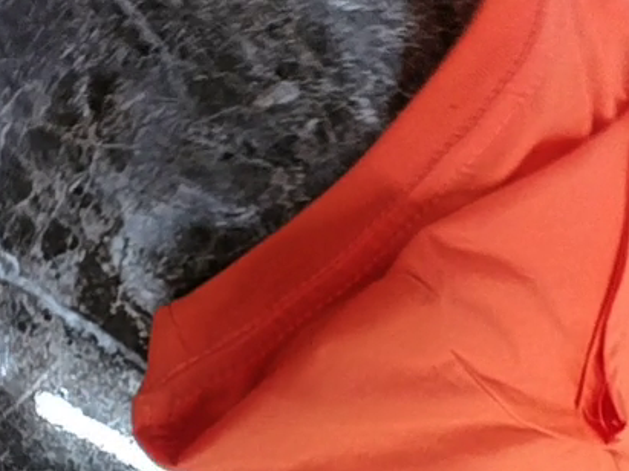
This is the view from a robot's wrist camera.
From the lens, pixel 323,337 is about 5.3 inches away.
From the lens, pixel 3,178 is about 4.6 inches away.
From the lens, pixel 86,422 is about 5.2 inches away.
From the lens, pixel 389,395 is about 5.7 inches away.
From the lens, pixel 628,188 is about 6.9 inches away.
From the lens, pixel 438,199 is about 5.9 inches away.
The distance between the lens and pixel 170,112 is 5.1 inches.
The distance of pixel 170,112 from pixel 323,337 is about 2.8 inches.
